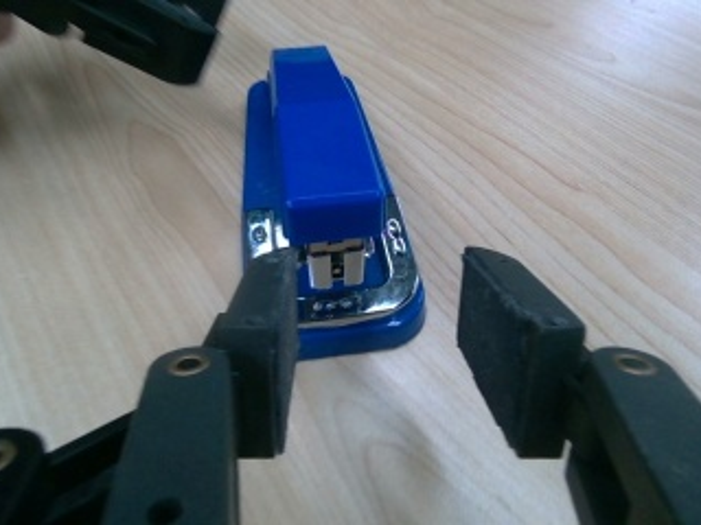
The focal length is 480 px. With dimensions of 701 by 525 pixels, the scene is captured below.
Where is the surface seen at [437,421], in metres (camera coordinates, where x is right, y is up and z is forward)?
(0.025, -0.046, 0.138)

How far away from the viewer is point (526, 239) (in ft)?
0.584

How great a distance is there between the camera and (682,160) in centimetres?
20.5

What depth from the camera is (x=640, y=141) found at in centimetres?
21.2

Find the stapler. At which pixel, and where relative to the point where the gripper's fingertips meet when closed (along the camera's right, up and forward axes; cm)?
[323,141], offset (-1.3, 3.4, -0.3)

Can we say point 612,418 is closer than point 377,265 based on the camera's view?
Yes

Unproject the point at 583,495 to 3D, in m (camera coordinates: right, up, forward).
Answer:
(0.033, -0.033, 0.067)

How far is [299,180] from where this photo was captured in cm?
11.7

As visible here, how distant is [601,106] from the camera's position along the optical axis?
226 millimetres

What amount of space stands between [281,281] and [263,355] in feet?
0.060

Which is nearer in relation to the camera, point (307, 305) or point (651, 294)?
point (307, 305)

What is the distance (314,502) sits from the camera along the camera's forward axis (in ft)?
0.410

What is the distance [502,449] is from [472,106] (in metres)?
0.156

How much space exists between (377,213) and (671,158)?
6.45 inches

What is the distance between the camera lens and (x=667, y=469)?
0.051m

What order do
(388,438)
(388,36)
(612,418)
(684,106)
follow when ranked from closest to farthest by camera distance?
(612,418), (388,438), (684,106), (388,36)

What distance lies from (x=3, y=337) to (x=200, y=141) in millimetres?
107

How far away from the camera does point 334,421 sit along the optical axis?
138 mm
